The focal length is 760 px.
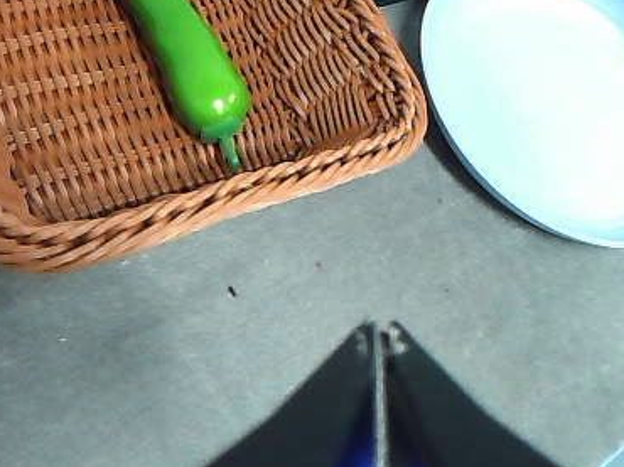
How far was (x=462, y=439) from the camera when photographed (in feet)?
0.293

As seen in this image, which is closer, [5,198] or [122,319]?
[5,198]

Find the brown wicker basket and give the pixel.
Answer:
[334, 149]

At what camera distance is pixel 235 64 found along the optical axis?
0.376 meters

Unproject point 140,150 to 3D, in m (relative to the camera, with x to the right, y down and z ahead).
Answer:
(-0.075, -0.037, 0.346)

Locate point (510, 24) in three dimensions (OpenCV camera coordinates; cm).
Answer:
(12.3, -13.0, 46.2)

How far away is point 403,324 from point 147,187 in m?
0.132

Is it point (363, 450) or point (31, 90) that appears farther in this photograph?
point (31, 90)

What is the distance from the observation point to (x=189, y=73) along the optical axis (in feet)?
1.070

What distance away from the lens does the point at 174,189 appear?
13.53 inches

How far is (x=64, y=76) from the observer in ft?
1.141

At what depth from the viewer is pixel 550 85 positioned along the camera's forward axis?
0.452m

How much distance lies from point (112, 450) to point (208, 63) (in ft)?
0.524

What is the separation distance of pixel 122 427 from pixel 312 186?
0.118 meters

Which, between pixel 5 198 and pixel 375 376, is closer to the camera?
pixel 375 376

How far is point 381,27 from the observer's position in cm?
34.5

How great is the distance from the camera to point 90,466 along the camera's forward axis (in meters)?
0.299

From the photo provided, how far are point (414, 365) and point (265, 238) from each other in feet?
0.812

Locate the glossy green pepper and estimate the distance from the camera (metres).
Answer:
(149, 7), 0.338 metres
